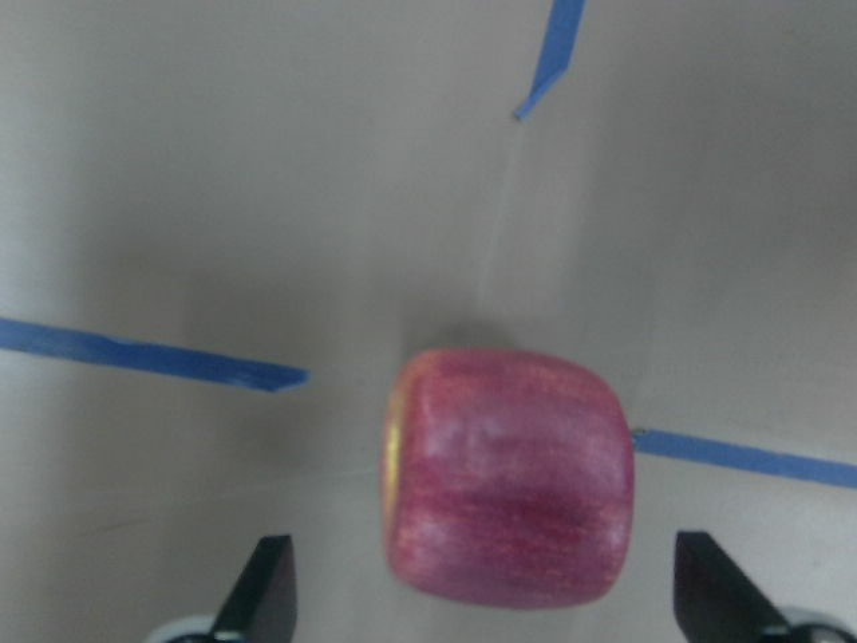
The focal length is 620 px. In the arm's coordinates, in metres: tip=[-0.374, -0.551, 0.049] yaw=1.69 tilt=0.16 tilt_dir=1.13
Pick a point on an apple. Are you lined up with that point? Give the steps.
Apple: at (506, 461)
Spot straight below the gripper: (480, 546)
Gap right in the image ≈ 0.008 m
Gap up in the image ≈ 0.022 m
Image right, in the arm's axes = (cos(yaw), sin(yaw)) = (cos(1.69), sin(1.69)) = (-0.119, 0.993)
Image up, in the arm's axes = (-sin(yaw), cos(yaw)) = (-0.993, -0.119)
Move = gap right × image right + gap up × image up = 0.008 × (-0.119, 0.993) + 0.022 × (-0.993, -0.119) = (-0.023, 0.005) m
New position = tip + move = (-0.374, -0.551) + (-0.023, 0.005) = (-0.397, -0.546) m
Distance to move = √((-0.023)² + 0.005²) = 0.024 m
Lined up (within 0.02 m)? 0.024 ≥ 0.02, so no
